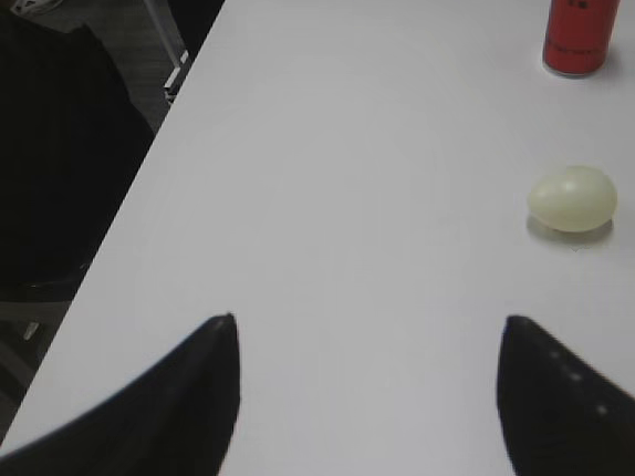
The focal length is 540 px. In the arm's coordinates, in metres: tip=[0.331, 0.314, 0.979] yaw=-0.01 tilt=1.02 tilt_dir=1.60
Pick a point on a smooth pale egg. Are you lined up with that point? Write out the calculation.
Smooth pale egg: pixel (572, 197)
Going straight down, the gripper lands: below the picture
Offset right in the picture ≈ 0.128 m
Offset up in the picture ≈ 0.177 m
Picture right, in the arm's axes = (cos(yaw), sin(yaw)) = (cos(-0.01), sin(-0.01)) = (1.000, -0.010)
Picture up, in the arm's axes = (-sin(yaw), cos(yaw)) = (0.010, 1.000)
Move = offset right × picture right + offset up × picture up = 0.128 × (1.000, -0.010) + 0.177 × (0.010, 1.000) = (0.130, 0.176) m
Target = tip + move = (0.331, 0.314) + (0.130, 0.176) = (0.461, 0.490) m
Distance to move = √(0.130² + 0.176²) = 0.219 m
Lined up (within 0.02 m)? 0.219 ≥ 0.02, so no
